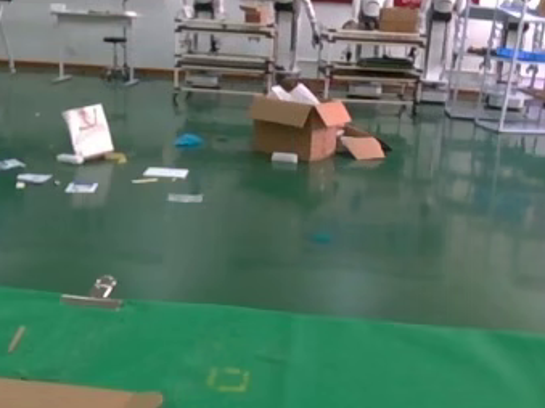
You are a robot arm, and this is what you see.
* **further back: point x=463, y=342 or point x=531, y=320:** Point x=531, y=320
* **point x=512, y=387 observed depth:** 0.63 m
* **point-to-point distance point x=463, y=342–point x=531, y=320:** 1.94 m
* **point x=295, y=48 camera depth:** 6.40 m
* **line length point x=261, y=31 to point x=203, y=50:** 0.74 m
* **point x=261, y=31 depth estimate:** 6.20 m
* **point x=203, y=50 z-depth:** 6.60 m
